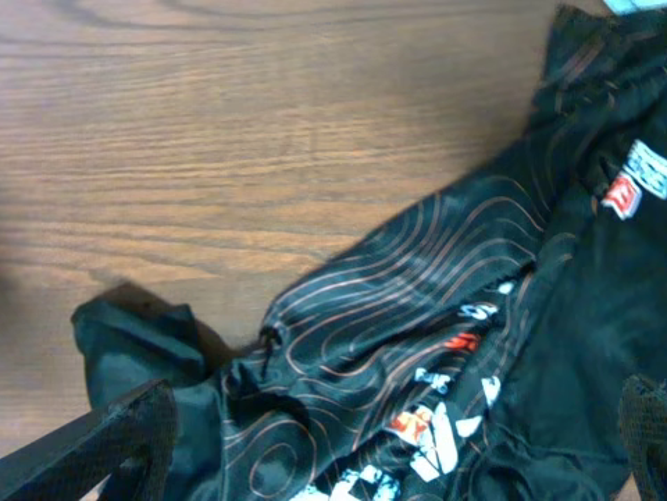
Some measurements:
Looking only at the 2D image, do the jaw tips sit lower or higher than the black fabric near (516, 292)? Lower.
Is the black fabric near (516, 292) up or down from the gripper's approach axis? Down.
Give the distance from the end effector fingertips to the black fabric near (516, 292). 9 inches.
